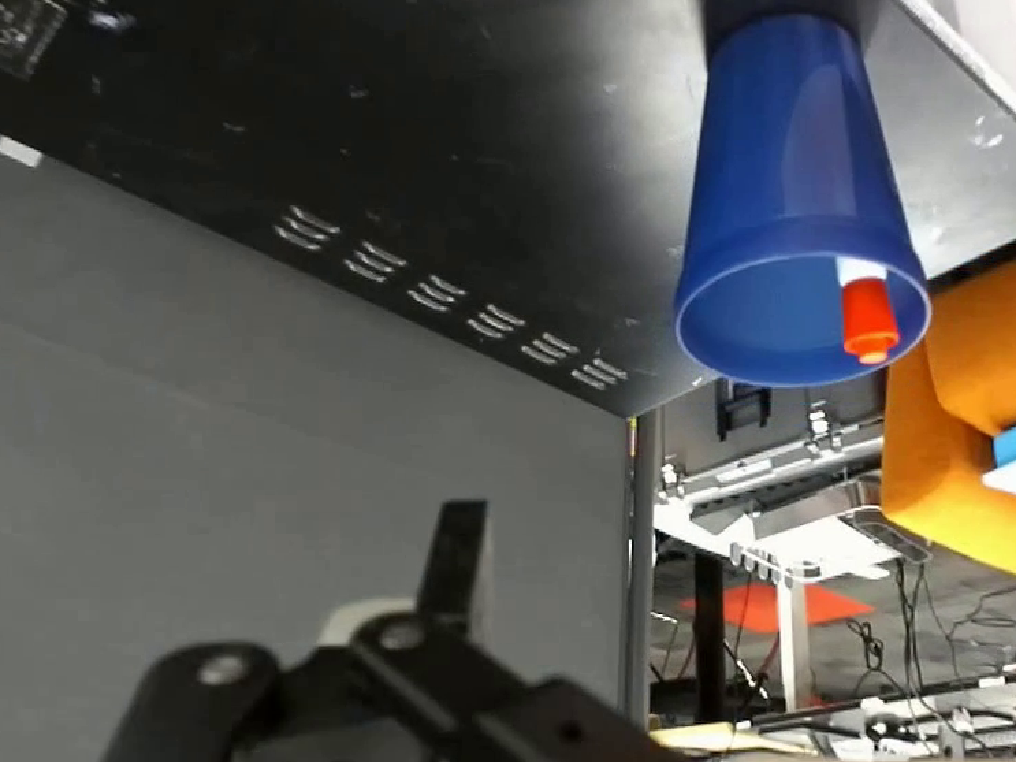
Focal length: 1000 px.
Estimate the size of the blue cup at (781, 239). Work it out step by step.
Real size ≈ 13.9 cm
Opposite edges: (725, 38), (823, 385)
Size in pixels = √((823 - 725)² + (385 - 38)²) = 361 px
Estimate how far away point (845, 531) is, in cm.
291.5
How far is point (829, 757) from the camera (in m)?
3.647
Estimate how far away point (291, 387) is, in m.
0.672
